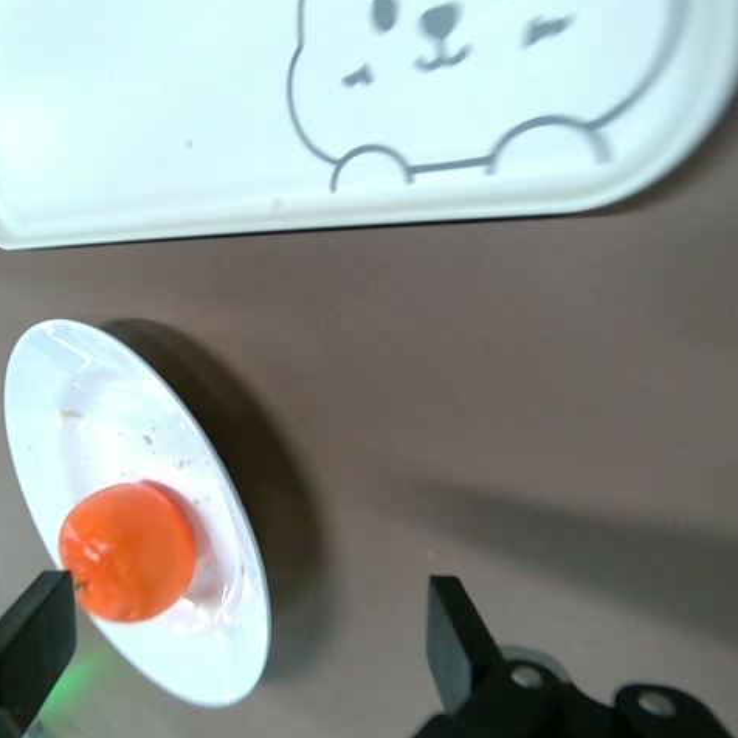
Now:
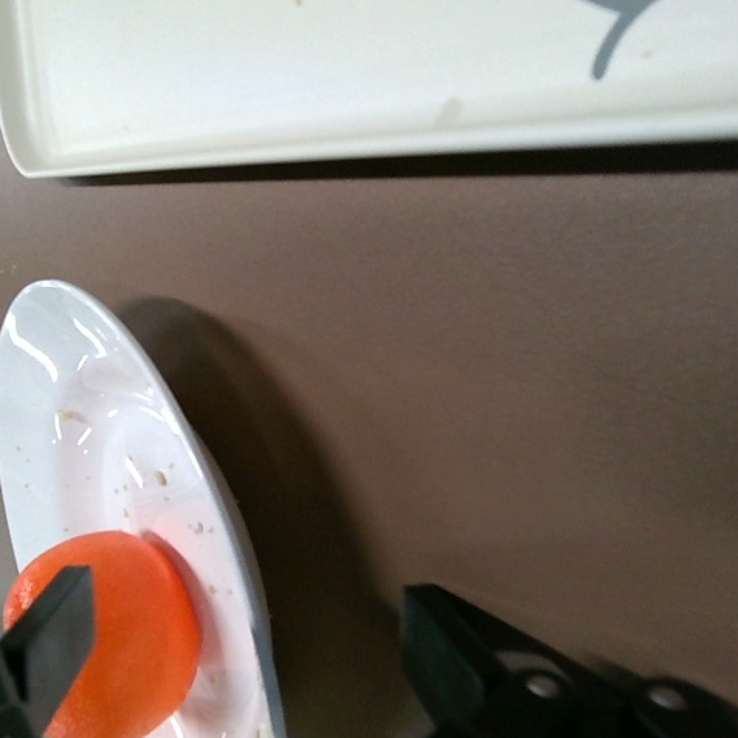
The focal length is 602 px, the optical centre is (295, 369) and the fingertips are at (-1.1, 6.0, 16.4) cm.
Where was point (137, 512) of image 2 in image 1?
[131, 469]
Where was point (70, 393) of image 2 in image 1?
[67, 397]
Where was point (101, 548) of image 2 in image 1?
[116, 491]
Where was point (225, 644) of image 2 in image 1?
[213, 538]
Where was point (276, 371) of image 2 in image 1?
[215, 352]
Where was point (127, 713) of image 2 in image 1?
[156, 587]
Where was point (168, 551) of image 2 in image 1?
[159, 486]
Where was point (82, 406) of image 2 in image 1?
[78, 405]
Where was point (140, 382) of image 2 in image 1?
[124, 376]
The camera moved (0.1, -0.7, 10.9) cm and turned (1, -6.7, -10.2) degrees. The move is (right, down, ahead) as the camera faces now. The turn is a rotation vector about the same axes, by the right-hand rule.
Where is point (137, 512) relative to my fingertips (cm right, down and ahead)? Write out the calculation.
Match in image 1: (131, 469)
Lens distortion: small
Corrected for the turn = (131, 469) rotated by (-1, 6.7, 10.2) degrees = (188, 453)
Shift in y = 453 - 512 = -59 px
Pixels from centre = 453 - 369 = 84 px
Depth = (focal length * move down - pixels from centre * move ahead) / shift = (602 * (-0.7) - 84 * 10.9) / (-59) = (-421.4 - 915.6) / (-59) = -1337 / (-59) = 22.7 cm
Right of the camera = (x - centre x) * depth / focal length = (137 - 295) * 22.7 / 602 = -6.0 cm
Down from the camera = (y - centre y) * depth / focal length = (512 - 369) * 22.7 / 602 = 5.4 cm
From the fingertips = (right, down, depth) - fingertips = (-6.0, 5.4, 22.7) - (-1.1, 6.0, 16.4) = (-4.9, -0.6, 6.3) cm
Would closing now pinch that exact spot? no
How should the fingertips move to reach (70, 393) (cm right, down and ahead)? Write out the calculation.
Match in image 1: (67, 397)
Lens distortion: small
Corrected for the turn = (67, 397) rotated by (-1, 6.7, 10.2) degrees = (142, 373)
Shift in x = 142 - 70 = 72 px
Pixels from centre = 142 - 295 = -153 px
Depth = (focal length * move right - pixels from centre * move ahead) / shift = (602 * 0.1 - (-153) * 10.9) / 72 = (60.2 - (-1667.7)) / 72 = 1727.9 / 72 = 24.0 cm
Right of the camera = (x - centre x) * depth / focal length = (70 - 295) * 24.0 / 602 = -9.0 cm
Down from the camera = (y - centre y) * depth / focal length = (393 - 369) * 24.0 / 602 = 1.0 cm
From the fingertips = (right, down, depth) - fingertips = (-9.0, 1.0, 24.0) - (-1.1, 6.0, 16.4) = (-7.9, -5.0, 7.6) cm
Would closing now pinch that exact spot? no
